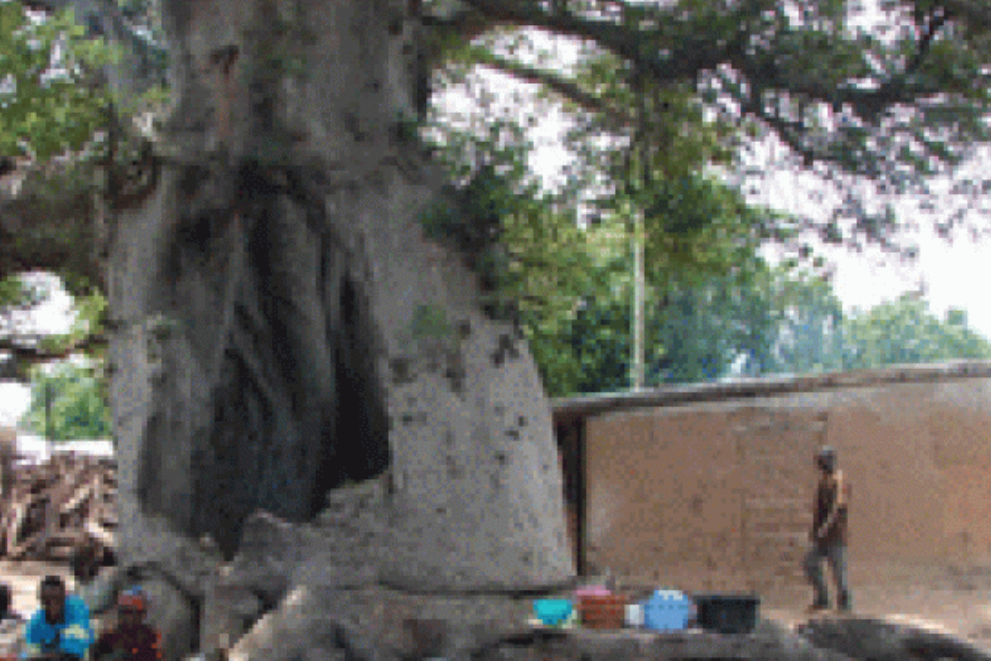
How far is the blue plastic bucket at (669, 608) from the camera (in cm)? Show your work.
Endpoints: (642, 608), (690, 608)
Actual size ≈ 26.4 cm
Size in the image = 690 - 642 = 48 px
Focal length ≈ 1350 px
Distance from the camera = focal length × actual size / size in the image = 1350 × 26.4 / 48 = 742.5 cm
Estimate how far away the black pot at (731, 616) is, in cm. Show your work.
Endpoints: (696, 614), (759, 614)
Actual size ≈ 33.8 cm
Size in the image = 759 - 696 = 63 px
Distance from the camera = focal length × actual size / size in the image = 1350 × 33.8 / 63 = 724.3 cm
